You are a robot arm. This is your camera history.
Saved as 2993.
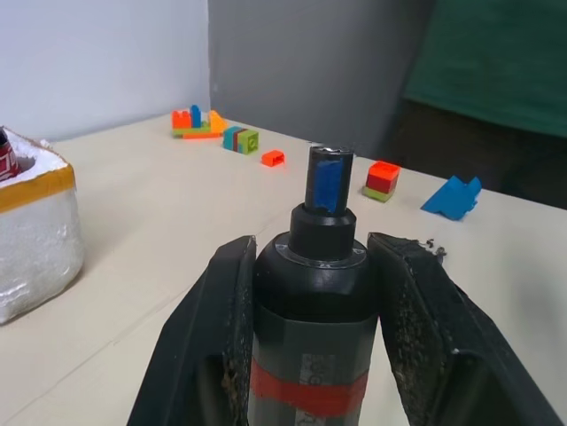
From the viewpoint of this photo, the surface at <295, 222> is 8 cm away.
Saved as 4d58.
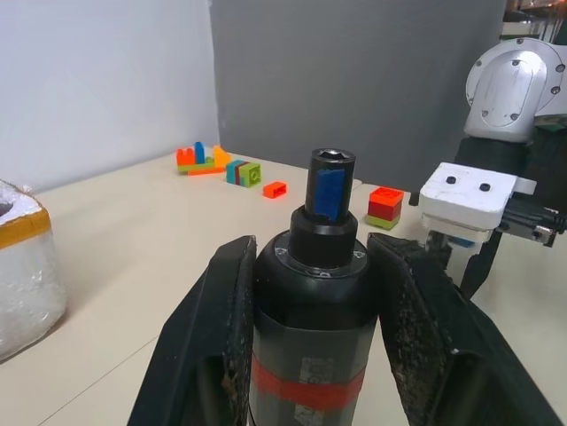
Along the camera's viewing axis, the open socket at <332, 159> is 8 cm out.
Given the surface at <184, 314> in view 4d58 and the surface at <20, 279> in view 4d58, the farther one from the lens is the surface at <20, 279> in view 4d58.
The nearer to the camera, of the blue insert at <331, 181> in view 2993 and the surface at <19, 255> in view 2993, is the blue insert at <331, 181> in view 2993.
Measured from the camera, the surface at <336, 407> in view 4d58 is 9 cm away.
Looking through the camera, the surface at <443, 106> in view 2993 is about 57 cm away.
